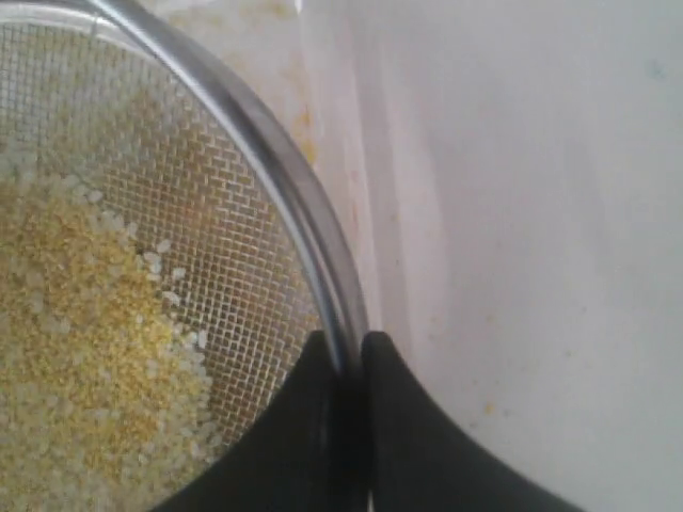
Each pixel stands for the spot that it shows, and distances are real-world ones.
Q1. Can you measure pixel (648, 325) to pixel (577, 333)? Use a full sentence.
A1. Pixel (648, 325) and pixel (577, 333) sit about 1.9 cm from each other.

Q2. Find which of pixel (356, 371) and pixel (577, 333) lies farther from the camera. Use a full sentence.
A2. From the camera's viewpoint, the farther of pixel (356, 371) and pixel (577, 333) is pixel (577, 333).

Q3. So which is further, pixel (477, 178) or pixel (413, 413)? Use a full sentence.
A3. Depth comparison of pixel (477, 178) and pixel (413, 413): the farther is pixel (477, 178).

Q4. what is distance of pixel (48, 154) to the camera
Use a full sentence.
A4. The z-distance from the camera to pixel (48, 154) is 14.9 cm.

